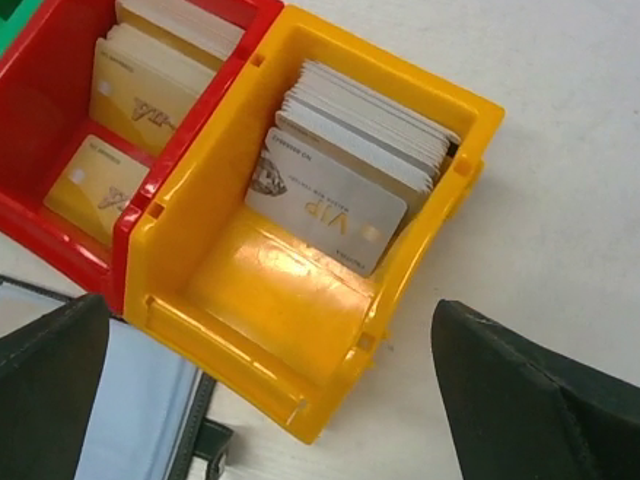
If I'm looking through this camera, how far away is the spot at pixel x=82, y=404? Approximately 127 millimeters.
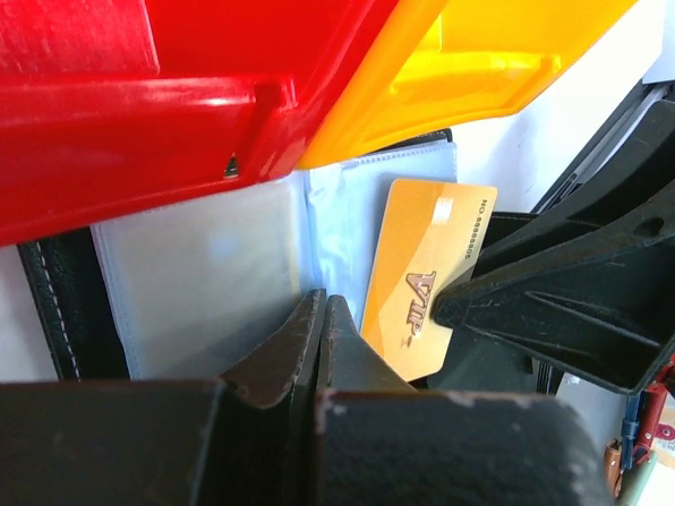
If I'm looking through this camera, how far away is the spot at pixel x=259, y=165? Approximately 88 millimeters.
